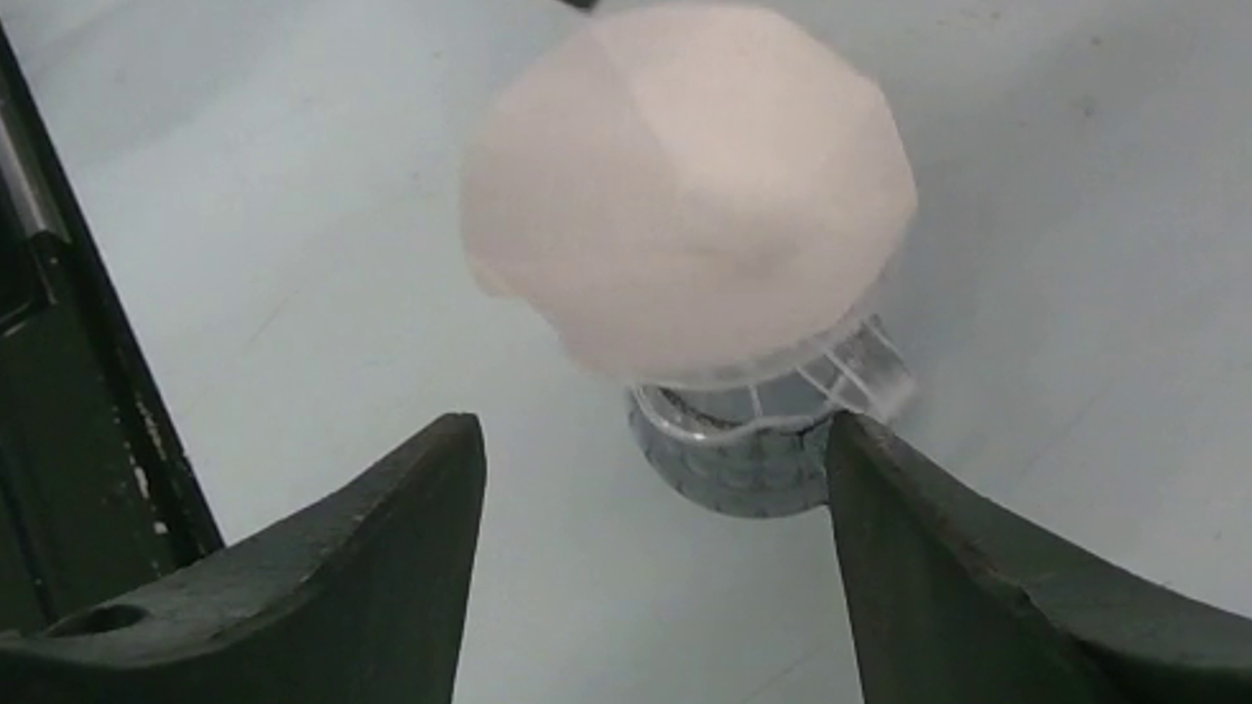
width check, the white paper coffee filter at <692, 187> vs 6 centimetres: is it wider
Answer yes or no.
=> Yes.
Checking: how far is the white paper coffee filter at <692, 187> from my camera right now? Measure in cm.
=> 24.7 centimetres or so.
